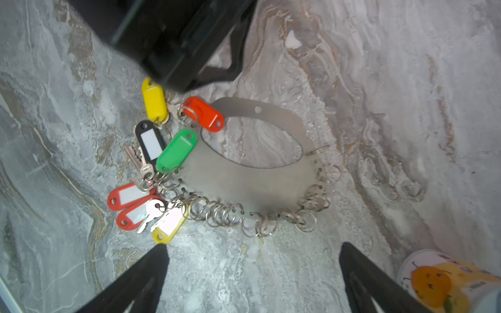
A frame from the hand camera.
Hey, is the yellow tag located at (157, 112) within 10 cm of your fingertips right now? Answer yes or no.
no

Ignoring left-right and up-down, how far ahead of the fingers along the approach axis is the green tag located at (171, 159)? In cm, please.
9.6 cm

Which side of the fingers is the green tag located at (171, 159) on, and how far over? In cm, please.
8.0 cm to the left

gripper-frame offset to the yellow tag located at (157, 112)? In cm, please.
9.9 cm to the left, 3.8 cm up, 12.6 cm forward

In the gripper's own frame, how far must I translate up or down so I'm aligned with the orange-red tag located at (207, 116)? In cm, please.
3.3 cm up

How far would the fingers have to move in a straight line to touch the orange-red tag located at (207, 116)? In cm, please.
13.9 cm

